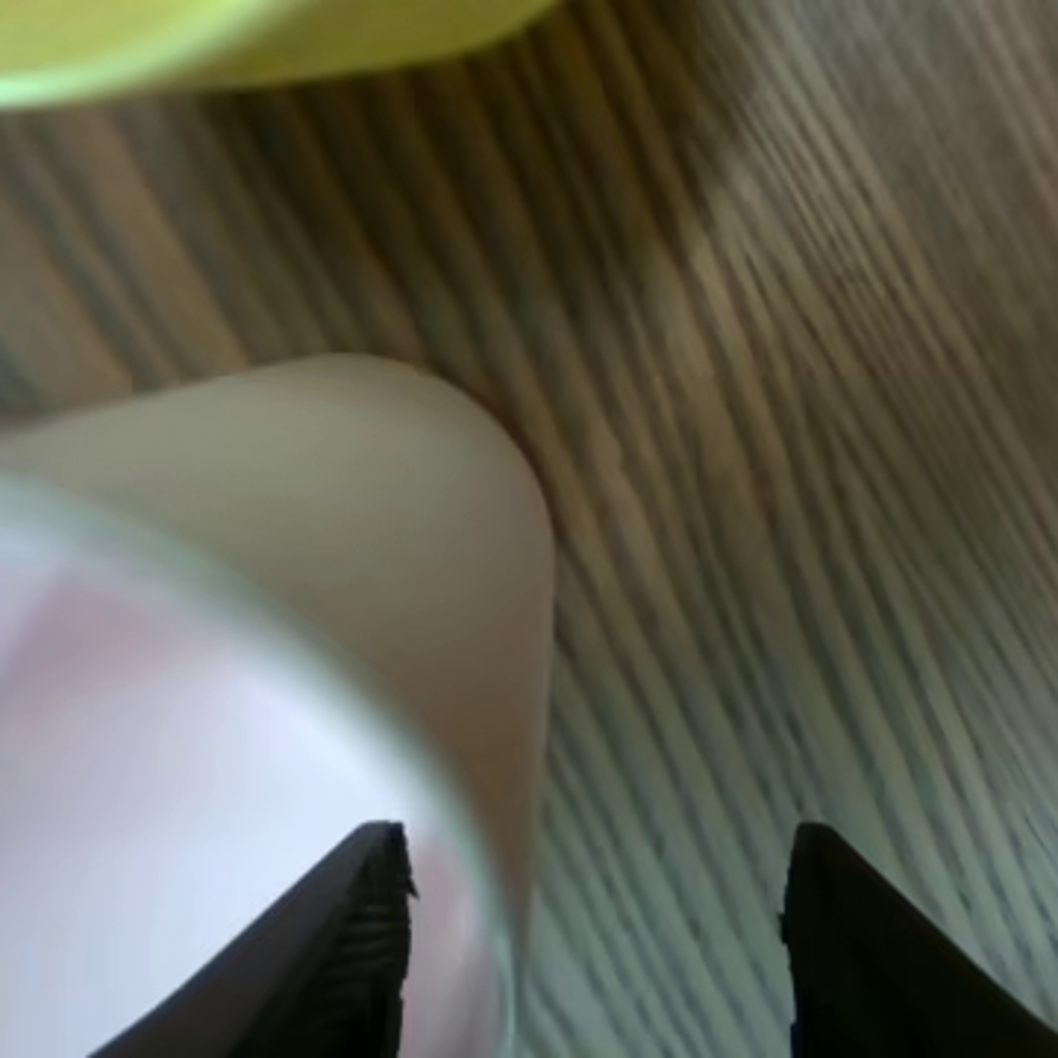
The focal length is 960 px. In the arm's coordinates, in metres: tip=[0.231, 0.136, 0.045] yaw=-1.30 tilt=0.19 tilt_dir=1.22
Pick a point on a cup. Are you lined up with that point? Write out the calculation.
Cup: at (110, 650)
Spot straight below the gripper: (655, 621)
Offset right in the image: about -0.070 m
Offset up in the image: about 0.005 m (measured in the arm's xy plane; from this camera angle, the point appears below the landing spot)
Image right, in the arm's axes = (cos(yaw), sin(yaw)) = (cos(-1.30), sin(-1.30)) = (0.267, -0.964)
Image up, in the arm's axes = (-sin(yaw), cos(yaw)) = (0.964, 0.267)
Move = offset right * image right + offset up * image up = -0.070 * (0.267, -0.964) + 0.005 * (0.964, 0.267) = (-0.014, 0.069) m
Target = tip + move = (0.231, 0.136) + (-0.014, 0.069) = (0.217, 0.205) m
Distance to move = sqrt((-0.014)^2 + 0.069^2) = 0.070 m
Lined up (within 0.02 m)? 0.070 >= 0.02, so no
